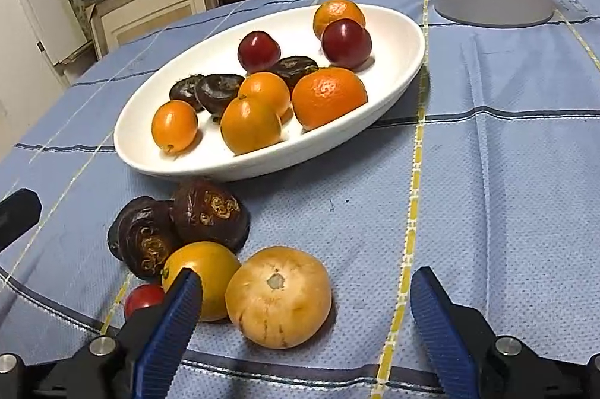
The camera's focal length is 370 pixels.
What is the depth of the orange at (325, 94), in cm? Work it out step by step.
Real size: about 4.2 cm
Edge pixels: (294, 110), (359, 78)
Size in the image = sqrt((359 - 294)^2 + (110 - 78)^2) = 72 px
Depth = focal length * real size / size in the image = 370 * 4.2 / 72 = 21.6 cm
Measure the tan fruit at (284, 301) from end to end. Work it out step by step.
Real size: about 3.9 cm
Edge pixels: (244, 263), (316, 331)
Size in the image = sqrt((316 - 244)^2 + (331 - 263)^2) = 99 px
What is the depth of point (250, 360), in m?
0.14
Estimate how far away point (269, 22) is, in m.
0.37
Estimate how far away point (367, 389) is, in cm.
12.0
